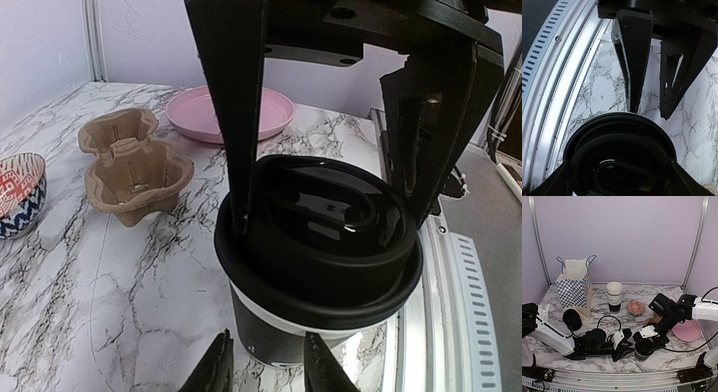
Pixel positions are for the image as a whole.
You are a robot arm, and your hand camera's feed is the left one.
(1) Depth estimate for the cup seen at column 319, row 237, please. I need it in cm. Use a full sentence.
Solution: The camera sees the cup seen at column 319, row 237 at a depth of 9.6 cm.
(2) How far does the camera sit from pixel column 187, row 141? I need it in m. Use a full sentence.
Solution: Looking through the camera, pixel column 187, row 141 is about 0.365 m away.
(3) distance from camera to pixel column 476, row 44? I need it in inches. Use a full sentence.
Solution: Measured from the camera, pixel column 476, row 44 is 2.5 in away.
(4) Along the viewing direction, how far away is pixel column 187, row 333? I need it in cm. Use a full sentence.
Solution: The range from the camera to pixel column 187, row 333 is 17.8 cm.
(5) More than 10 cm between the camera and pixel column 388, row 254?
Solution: no
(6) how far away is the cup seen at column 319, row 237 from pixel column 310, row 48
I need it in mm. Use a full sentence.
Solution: Measured in 3D, the distance from pixel column 310, row 48 to the cup seen at column 319, row 237 is 77 mm.
